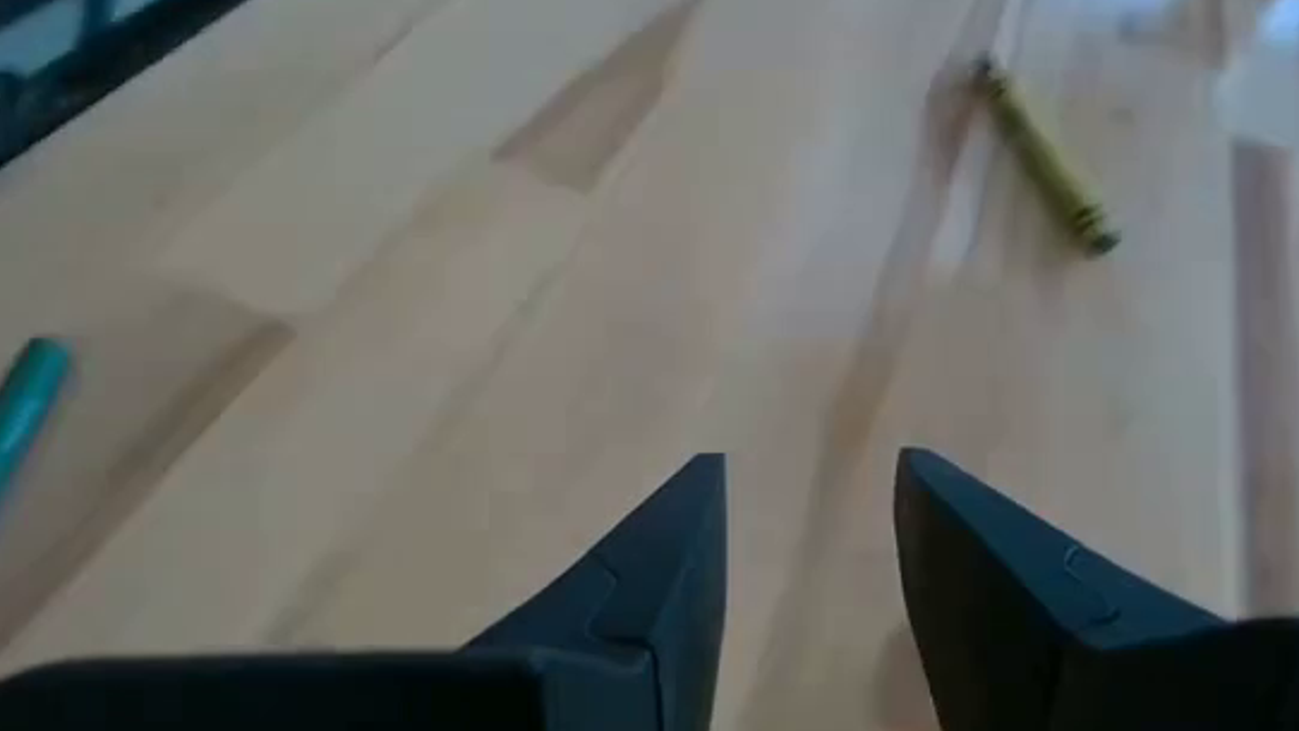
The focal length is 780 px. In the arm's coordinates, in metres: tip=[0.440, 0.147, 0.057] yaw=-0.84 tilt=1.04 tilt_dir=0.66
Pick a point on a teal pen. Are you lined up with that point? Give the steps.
Teal pen: pixel (17, 408)
Where the gripper would land if lowered vertically: (755, 621)
Offset right in the picture: about -0.148 m
Offset up in the picture: about 0.033 m
Picture right, in the arm's axes = (cos(yaw), sin(yaw)) = (cos(-0.84), sin(-0.84)) = (0.667, -0.745)
Picture up, in the arm's axes = (-sin(yaw), cos(yaw)) = (0.745, 0.667)
Move = offset right * picture right + offset up * picture up = -0.148 * (0.667, -0.745) + 0.033 * (0.745, 0.667) = (-0.074, 0.132) m
New position = tip + move = (0.440, 0.147) + (-0.074, 0.132) = (0.366, 0.279) m
Distance to move = sqrt((-0.074)^2 + 0.132^2) = 0.151 m
Lined up (within 0.02 m)? 0.151 >= 0.02, so no
